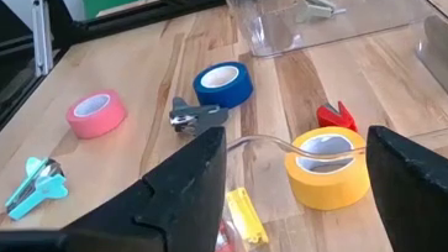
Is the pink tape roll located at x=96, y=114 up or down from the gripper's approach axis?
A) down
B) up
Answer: A) down
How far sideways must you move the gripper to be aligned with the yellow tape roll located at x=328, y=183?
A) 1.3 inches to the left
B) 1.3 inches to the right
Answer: B) 1.3 inches to the right
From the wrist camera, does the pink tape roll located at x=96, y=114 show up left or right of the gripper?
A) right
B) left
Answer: B) left
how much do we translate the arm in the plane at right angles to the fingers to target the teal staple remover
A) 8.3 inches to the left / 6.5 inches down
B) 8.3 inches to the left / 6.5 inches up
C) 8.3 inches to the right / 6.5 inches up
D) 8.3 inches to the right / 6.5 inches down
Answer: A) 8.3 inches to the left / 6.5 inches down
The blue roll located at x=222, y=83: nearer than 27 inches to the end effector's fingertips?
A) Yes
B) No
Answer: A) Yes
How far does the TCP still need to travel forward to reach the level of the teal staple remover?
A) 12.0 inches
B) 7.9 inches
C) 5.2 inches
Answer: B) 7.9 inches
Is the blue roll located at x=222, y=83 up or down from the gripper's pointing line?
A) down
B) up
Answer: A) down
